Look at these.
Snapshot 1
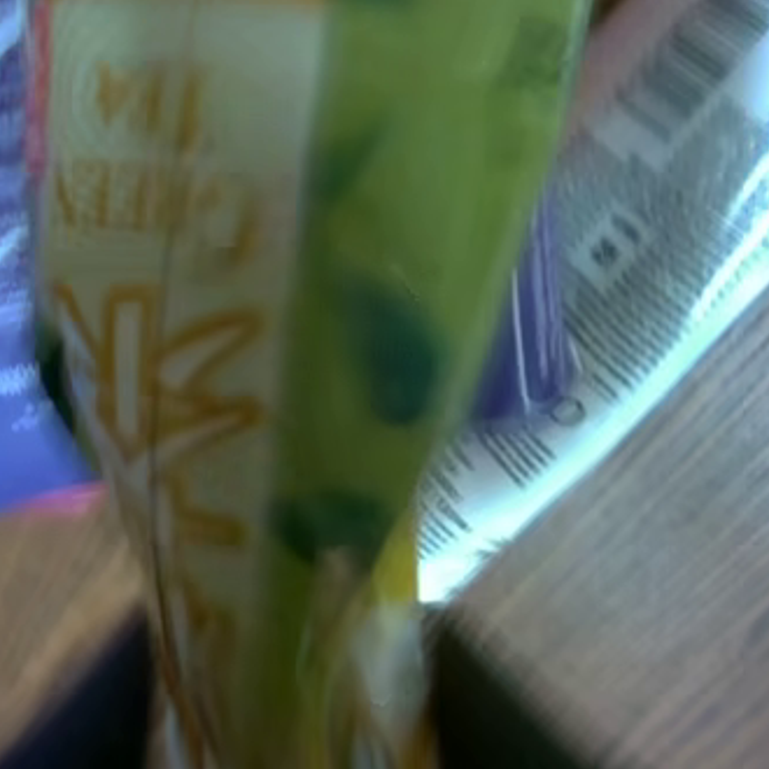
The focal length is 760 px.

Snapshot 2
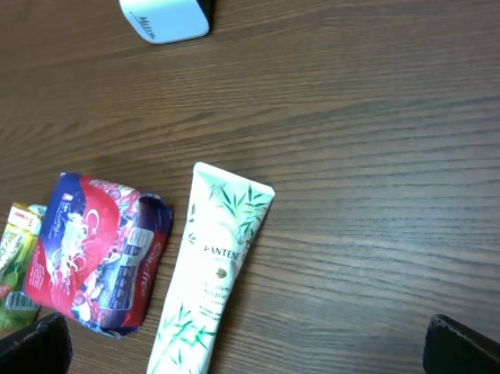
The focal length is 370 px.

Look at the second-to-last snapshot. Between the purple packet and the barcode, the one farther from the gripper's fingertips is the barcode.
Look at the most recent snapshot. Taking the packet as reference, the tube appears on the right side in the photo.
